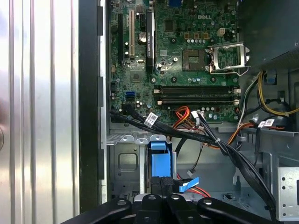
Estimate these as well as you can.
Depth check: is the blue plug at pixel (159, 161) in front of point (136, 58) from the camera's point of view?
yes

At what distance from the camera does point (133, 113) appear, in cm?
29.0cm

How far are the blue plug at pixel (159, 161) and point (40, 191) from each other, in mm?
286mm

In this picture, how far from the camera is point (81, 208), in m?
0.187m

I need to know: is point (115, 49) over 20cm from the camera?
yes

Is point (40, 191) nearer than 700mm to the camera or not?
yes

